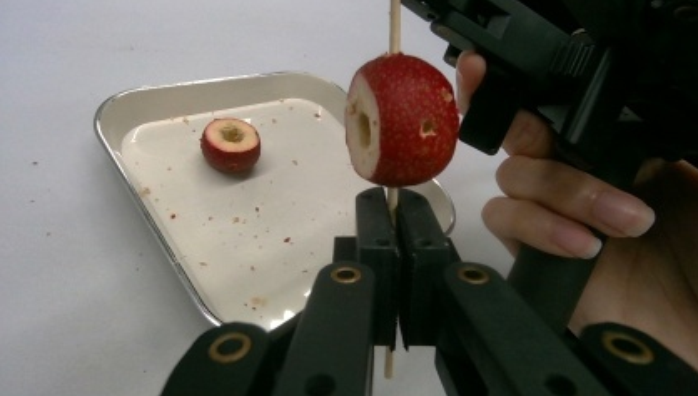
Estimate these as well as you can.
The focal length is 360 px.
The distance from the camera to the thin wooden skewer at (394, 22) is 8.4 centimeters.
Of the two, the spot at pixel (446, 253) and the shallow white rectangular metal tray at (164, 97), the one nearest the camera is the spot at pixel (446, 253).
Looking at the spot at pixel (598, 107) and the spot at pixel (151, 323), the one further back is the spot at pixel (151, 323).
